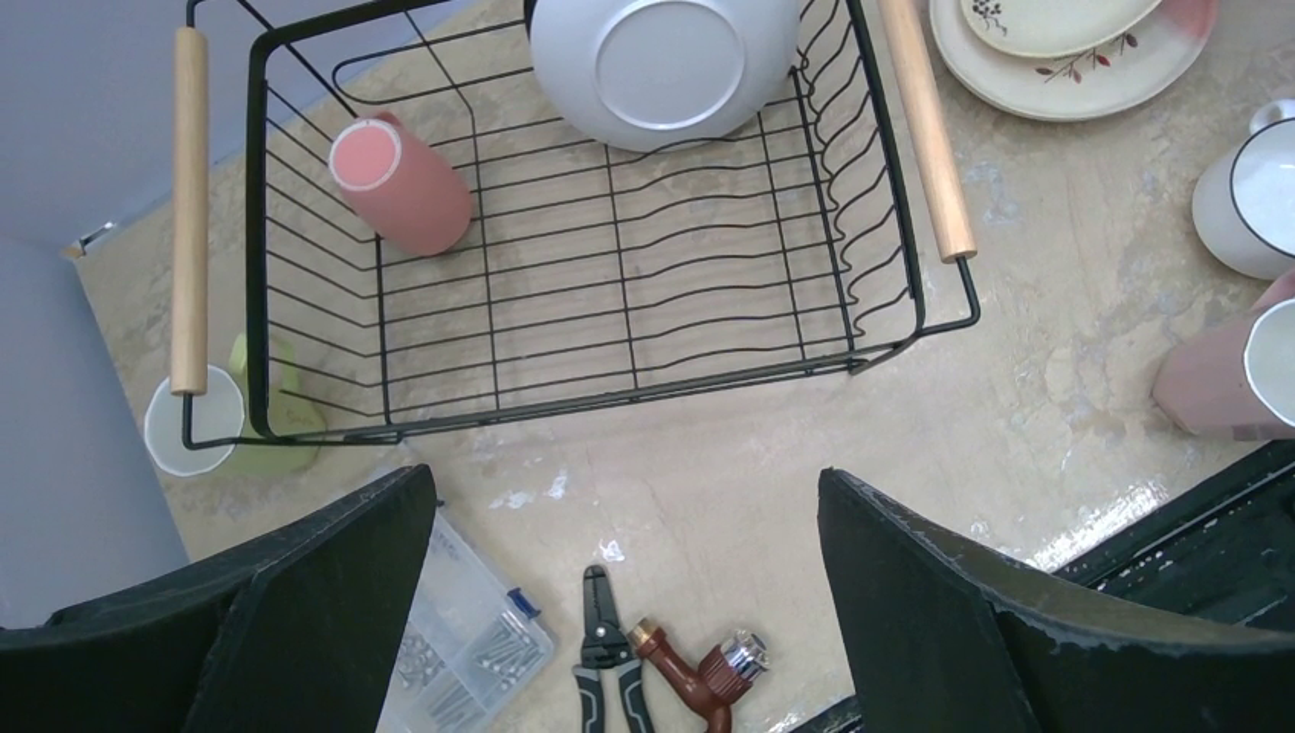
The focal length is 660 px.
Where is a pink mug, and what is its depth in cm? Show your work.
Pixel: (406, 194)
Edges: (344, 130), (455, 241)
Size in the image = √((455 - 344)² + (241 - 130)²) = 157 px
Physical size ≈ 11.8 cm
Depth = focal length × physical size / size in the image = 660 × 11.8 / 157 = 49.6 cm
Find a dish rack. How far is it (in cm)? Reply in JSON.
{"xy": [677, 271], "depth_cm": 55.8}
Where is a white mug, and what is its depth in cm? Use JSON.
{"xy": [1243, 199], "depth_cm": 45.8}
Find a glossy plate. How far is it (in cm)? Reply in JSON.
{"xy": [1086, 84], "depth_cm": 51.2}
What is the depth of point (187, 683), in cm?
6.9
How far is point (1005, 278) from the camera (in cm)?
52.2
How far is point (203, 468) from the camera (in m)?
0.477
